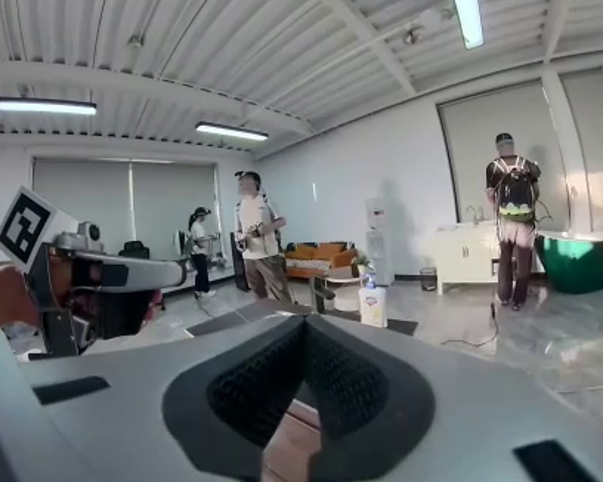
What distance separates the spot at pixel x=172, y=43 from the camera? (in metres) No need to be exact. approximately 1.4 m
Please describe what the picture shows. The picture shows a wide-angle view past a dark gripper into a bright room with a white ribbed ceiling, where several people stand among furnishings including an orange-brown sofa, a white cabinet and a green tub.
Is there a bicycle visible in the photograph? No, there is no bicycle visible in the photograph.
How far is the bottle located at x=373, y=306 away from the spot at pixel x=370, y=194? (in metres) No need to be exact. approximately 3.0 m
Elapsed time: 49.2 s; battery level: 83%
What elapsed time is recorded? The recorded elapsed time is 49.2 s.
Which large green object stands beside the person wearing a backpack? A green bathtub
